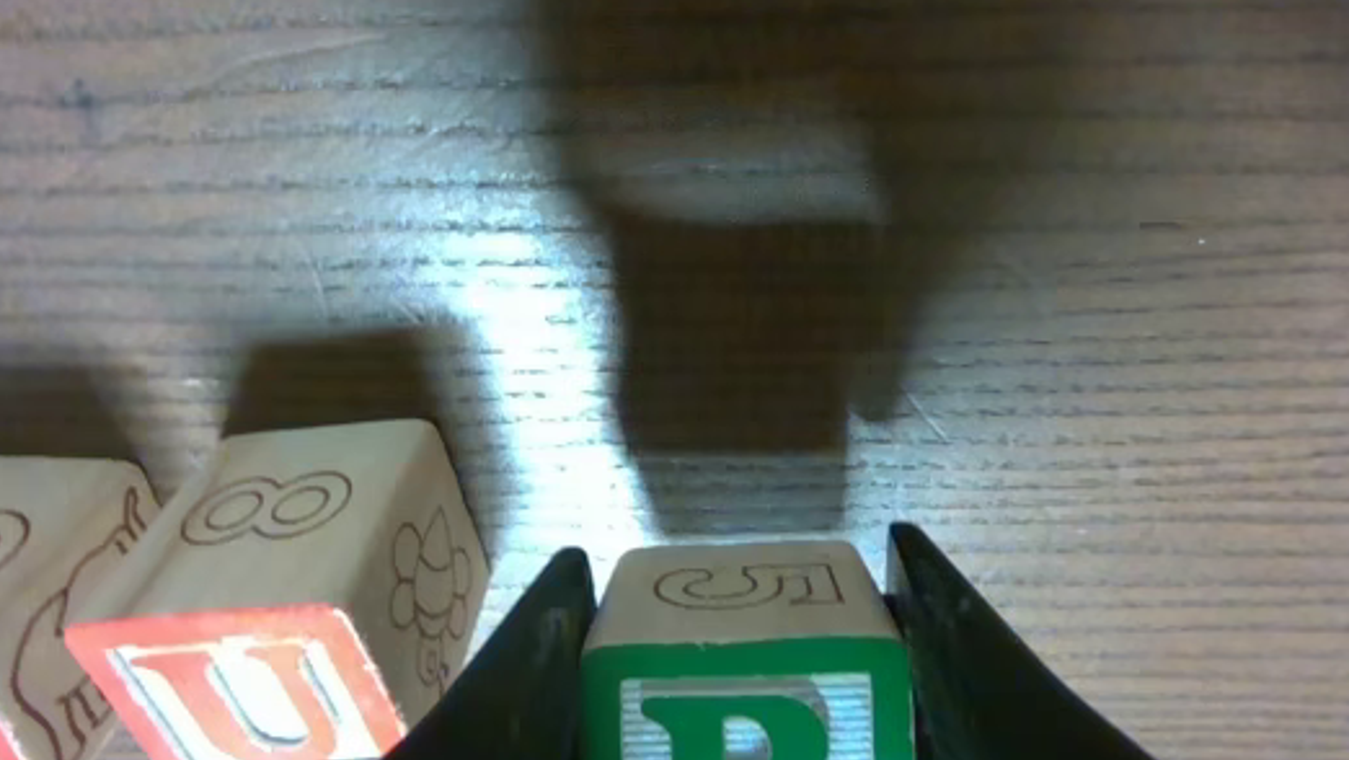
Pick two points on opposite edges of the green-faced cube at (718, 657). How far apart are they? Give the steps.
Physical span ~ 2.9 cm
Opposite edges: (585, 657), (905, 657)
Span in the image = 905 - 585 = 320 px
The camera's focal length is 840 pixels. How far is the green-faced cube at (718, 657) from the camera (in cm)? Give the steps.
Depth = focal length * physical span / span in the image = 840 * 2.9 / 320 = 7.6 cm
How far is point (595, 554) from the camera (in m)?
0.118
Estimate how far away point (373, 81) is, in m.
0.087
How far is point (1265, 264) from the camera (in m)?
0.095
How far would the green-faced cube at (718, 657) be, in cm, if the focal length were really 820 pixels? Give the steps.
Depth = focal length * physical span / span in the image = 820 * 2.9 / 320 = 7.4 cm
